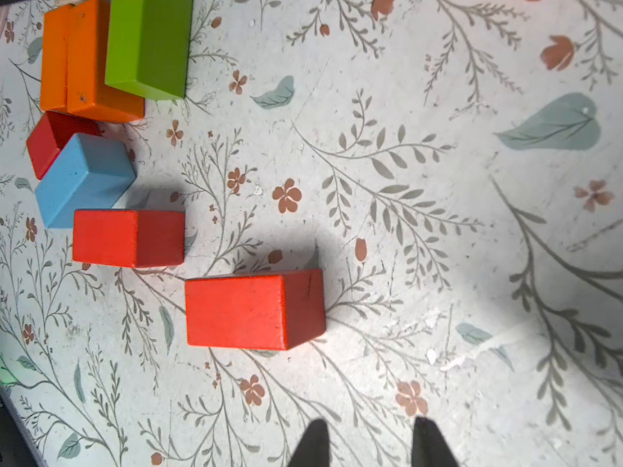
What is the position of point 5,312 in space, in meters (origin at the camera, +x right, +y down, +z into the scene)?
(-0.250, 0.061, 0.365)

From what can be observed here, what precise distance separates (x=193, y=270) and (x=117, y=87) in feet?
0.342

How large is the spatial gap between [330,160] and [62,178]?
173 mm

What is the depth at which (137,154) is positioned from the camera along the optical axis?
26.4 centimetres

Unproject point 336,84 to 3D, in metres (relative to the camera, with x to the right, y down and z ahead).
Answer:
(0.013, -0.066, 0.177)

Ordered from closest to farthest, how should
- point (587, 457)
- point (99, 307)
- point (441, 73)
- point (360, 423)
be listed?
point (587, 457) < point (441, 73) < point (360, 423) < point (99, 307)

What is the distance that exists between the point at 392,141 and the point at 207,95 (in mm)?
120

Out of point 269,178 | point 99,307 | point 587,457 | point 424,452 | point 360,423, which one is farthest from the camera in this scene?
point 99,307

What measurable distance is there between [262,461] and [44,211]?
19.6 cm

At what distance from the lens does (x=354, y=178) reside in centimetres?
17.1

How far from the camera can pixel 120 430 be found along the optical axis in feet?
0.892

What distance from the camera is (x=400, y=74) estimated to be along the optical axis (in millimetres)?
158

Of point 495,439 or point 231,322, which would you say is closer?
point 495,439

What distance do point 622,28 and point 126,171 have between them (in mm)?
265

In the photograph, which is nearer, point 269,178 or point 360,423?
point 360,423

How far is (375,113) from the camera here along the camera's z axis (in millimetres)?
165

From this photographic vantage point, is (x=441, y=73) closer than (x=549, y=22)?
No

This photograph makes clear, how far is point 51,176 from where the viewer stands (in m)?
0.262

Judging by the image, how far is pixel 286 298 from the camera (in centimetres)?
15.9

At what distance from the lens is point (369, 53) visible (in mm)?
167

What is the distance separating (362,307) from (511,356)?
6.4cm

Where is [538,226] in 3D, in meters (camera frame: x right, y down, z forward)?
(0.083, -0.003, 0.126)

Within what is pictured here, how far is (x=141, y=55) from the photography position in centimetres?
21.6
